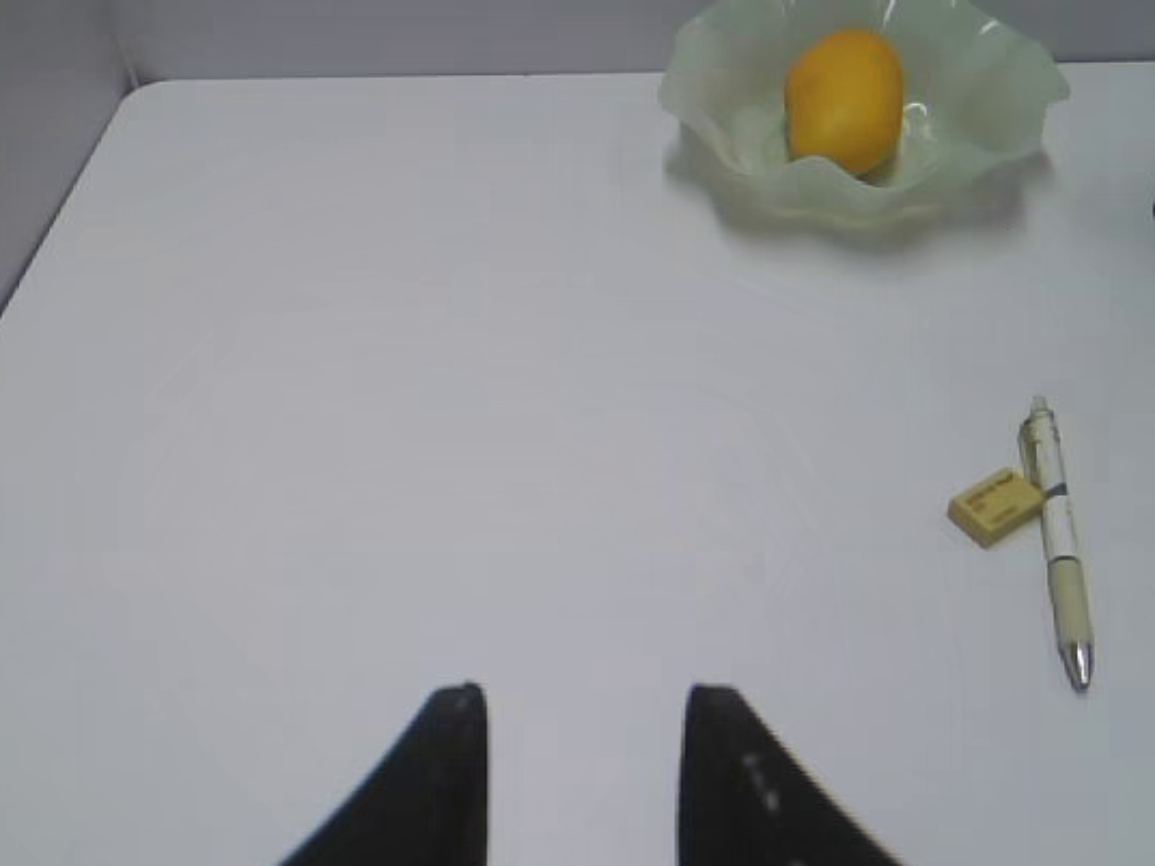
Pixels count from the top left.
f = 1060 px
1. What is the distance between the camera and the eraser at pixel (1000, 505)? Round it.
Around 43 cm.
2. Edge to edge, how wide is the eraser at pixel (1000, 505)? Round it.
Somewhere near 2 cm.
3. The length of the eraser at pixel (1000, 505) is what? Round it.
around 3 cm
